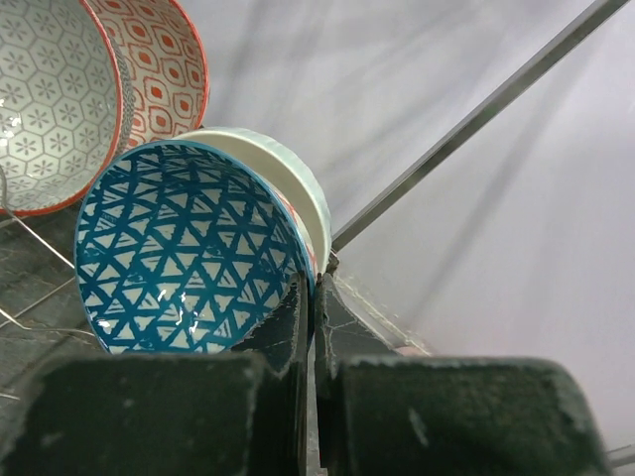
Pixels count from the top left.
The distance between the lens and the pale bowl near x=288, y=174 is 19.7 centimeters.
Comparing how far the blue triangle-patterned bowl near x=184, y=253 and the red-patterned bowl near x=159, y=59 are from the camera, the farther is the red-patterned bowl.
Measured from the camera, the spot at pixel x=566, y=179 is 33.6 centimeters away.
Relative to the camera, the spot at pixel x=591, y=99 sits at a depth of 30.6 centimeters.
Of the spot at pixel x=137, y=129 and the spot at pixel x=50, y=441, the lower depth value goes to the spot at pixel x=50, y=441.
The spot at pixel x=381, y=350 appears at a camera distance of 7.3 centimeters.
